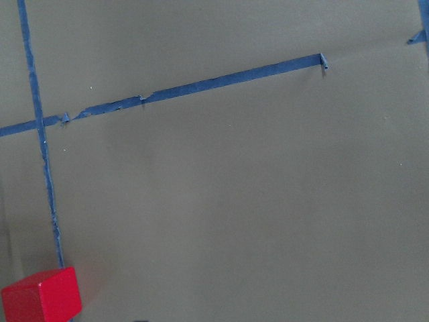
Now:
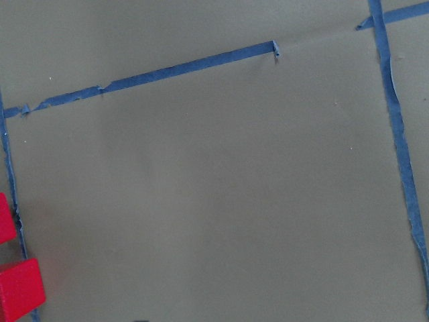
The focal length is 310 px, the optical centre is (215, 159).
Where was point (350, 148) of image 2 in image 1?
[400, 164]
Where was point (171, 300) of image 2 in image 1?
[210, 313]
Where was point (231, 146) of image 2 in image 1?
[275, 159]
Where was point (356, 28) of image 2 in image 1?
[408, 42]
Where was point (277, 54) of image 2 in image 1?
[326, 67]
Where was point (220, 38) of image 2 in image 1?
[266, 50]
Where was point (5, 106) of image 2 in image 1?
[44, 115]
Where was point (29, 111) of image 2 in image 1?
[69, 120]
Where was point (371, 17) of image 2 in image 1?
[423, 31]
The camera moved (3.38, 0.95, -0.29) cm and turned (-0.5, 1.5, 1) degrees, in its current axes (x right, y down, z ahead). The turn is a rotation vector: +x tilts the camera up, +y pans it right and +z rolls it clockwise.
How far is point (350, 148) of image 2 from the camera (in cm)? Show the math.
In image 1: (400, 164)
Lens distortion: small
Without the rotation = (400, 164) rotated by (0.5, -1.5, -1) degrees = (389, 158)
Parallax in x = 389 - 350 = 39 px
Pixels from centre = 389 - 215 = 174 px
Depth = (focal length × move right - pixels from centre × move ahead) / parallax = (310 × 3.38 - 174 × (-0.29)) / 39 = (1047.8 - (-50.46)) / 39 = 1098.26 / 39 = 28.2 cm
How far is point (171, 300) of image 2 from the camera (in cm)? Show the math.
In image 1: (210, 313)
Lens distortion: small
Without the rotation = (210, 313) rotated by (0.5, -1.5, -1) degrees = (205, 310)
Parallax in x = 205 - 171 = 34 px
Pixels from centre = 205 - 215 = -10 px
Depth = (focal length × move right - pixels from centre × move ahead) / parallax = (310 × 3.38 - (-10) × (-0.29)) / 34 = (1047.8 - 2.9) / 34 = 1044.9 / 34 = 30.7 cm
